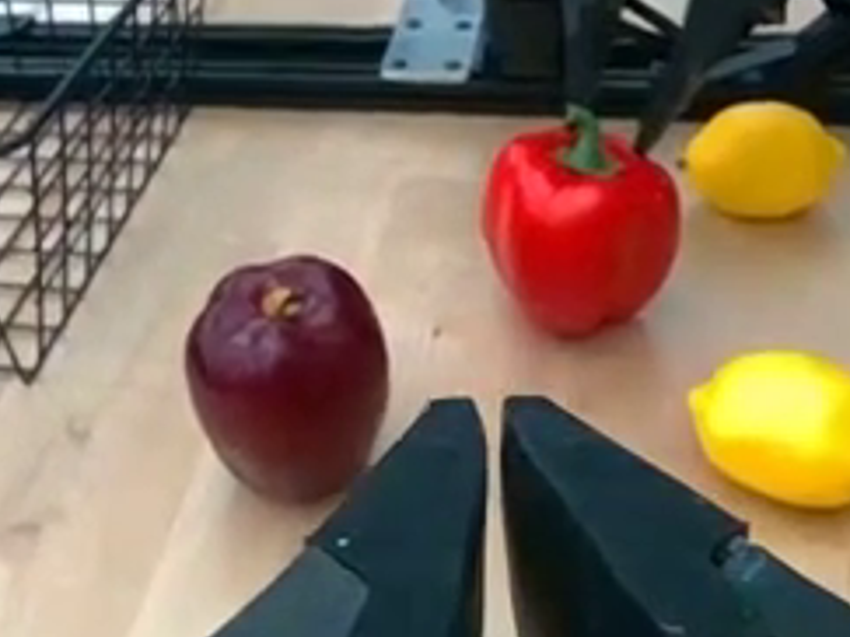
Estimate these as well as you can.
For the lemon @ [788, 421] versus the red pepper in the camera frame, the vertical direction is down.
If the robot picked up the red pepper, it would carry it to the lemon by moving it to the right in the frame.
